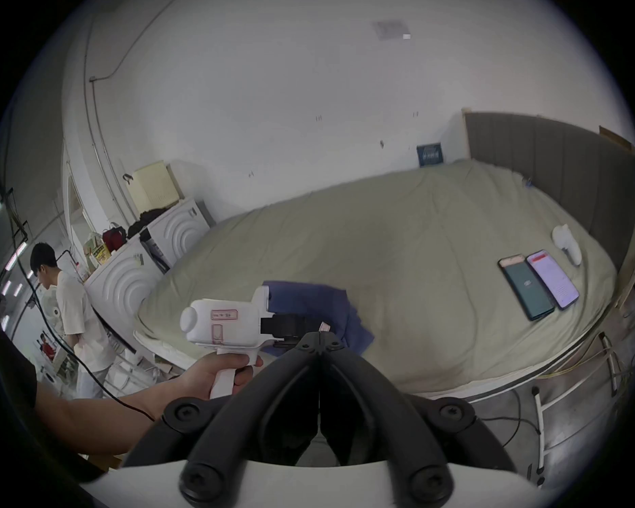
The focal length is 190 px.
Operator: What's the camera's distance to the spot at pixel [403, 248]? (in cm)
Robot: 46.2 cm
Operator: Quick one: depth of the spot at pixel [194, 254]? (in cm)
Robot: 104.8 cm
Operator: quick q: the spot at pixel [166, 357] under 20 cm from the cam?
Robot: no
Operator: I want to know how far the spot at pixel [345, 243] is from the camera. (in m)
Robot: 0.571 m
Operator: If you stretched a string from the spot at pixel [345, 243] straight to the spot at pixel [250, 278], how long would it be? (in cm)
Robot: 32.2 cm
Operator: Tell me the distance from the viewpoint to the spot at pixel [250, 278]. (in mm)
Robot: 598 mm
